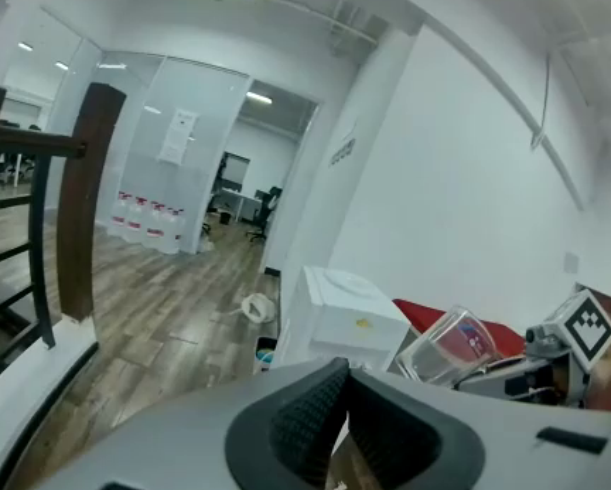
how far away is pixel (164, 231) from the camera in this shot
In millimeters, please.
2472
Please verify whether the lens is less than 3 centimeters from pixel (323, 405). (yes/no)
no
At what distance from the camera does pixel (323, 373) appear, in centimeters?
8.7
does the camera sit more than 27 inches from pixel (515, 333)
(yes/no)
yes
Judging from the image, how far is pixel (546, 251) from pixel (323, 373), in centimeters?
218.8
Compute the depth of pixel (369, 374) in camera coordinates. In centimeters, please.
9.0
